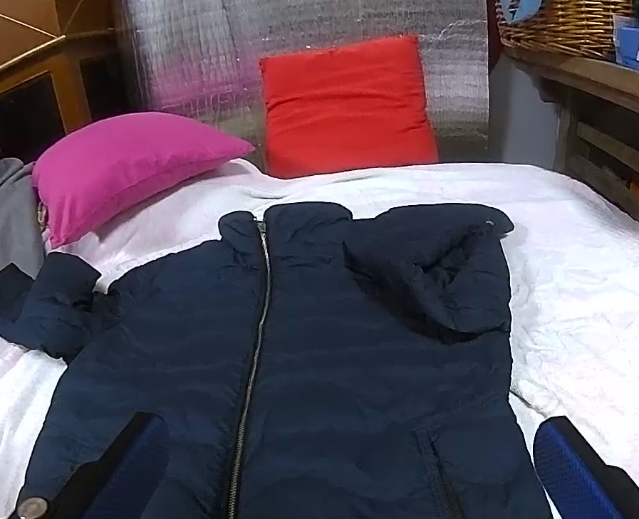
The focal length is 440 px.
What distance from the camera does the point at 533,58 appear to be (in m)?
0.829

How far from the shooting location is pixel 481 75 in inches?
41.28

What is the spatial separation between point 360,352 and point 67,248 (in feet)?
2.153

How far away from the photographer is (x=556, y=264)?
51.4 centimetres

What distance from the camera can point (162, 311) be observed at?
52.3 centimetres

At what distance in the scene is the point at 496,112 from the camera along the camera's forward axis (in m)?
1.133

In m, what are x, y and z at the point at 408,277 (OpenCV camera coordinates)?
(0.083, 0.016, 0.406)

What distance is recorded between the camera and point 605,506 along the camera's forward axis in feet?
0.210

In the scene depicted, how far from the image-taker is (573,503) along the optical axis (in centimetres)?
7.7

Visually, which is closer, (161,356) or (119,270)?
(161,356)

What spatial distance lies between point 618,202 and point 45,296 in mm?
1233

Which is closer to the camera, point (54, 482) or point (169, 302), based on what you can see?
point (54, 482)

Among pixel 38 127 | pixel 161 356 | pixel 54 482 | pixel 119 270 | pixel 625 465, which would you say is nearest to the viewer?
pixel 625 465

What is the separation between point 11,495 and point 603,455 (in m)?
0.554

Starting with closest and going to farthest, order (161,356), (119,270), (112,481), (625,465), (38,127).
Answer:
(112,481), (625,465), (161,356), (119,270), (38,127)

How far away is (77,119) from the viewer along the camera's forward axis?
970 millimetres

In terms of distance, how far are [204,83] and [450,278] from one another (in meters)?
0.969

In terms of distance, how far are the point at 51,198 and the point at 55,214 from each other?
0.042m

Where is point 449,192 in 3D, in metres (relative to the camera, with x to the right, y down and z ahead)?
(0.231, -0.121, 0.753)

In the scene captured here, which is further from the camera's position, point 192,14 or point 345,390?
point 192,14

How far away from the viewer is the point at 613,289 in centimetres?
45.2

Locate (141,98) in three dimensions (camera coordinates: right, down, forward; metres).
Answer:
(-0.518, -0.470, 1.141)

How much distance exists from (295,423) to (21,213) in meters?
0.752
